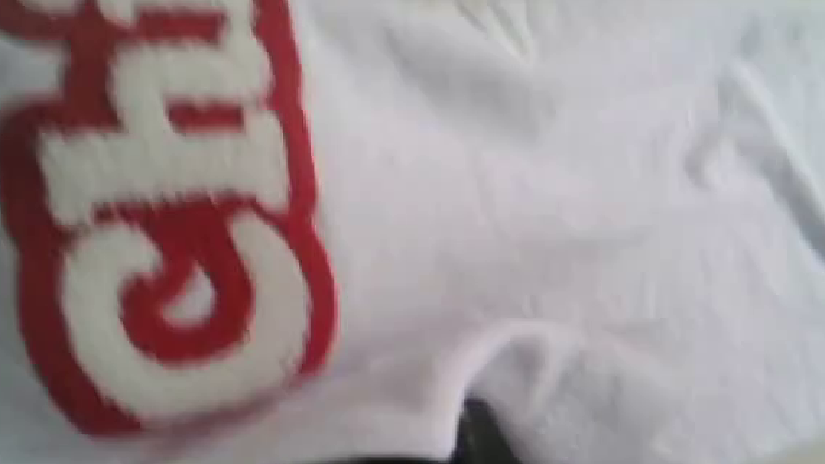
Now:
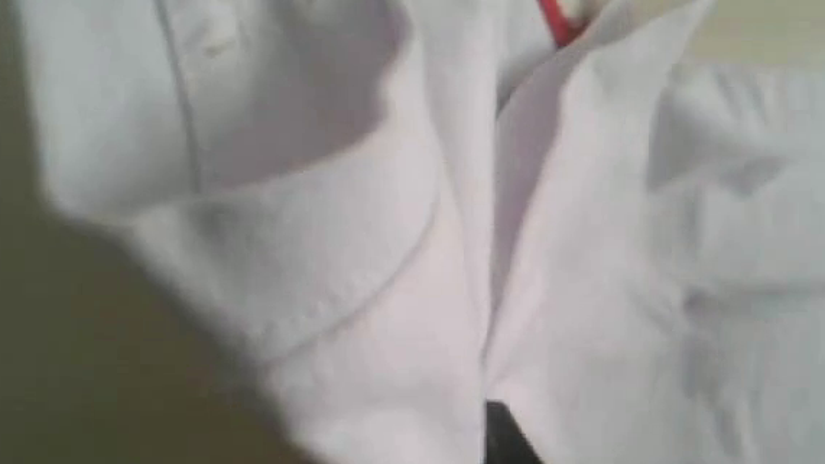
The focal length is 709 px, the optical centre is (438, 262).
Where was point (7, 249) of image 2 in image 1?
out of view
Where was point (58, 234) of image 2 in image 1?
out of view
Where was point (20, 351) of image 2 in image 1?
out of view
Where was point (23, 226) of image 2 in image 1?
out of view
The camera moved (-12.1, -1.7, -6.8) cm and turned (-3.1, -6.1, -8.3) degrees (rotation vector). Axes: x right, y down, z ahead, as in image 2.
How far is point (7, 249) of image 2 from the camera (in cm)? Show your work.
Match in image 1: out of view, so can't triangulate
Estimated depth ≈ 23.5 cm
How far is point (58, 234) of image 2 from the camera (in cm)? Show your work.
Match in image 1: out of view, so can't triangulate
Estimated depth ≈ 24.1 cm
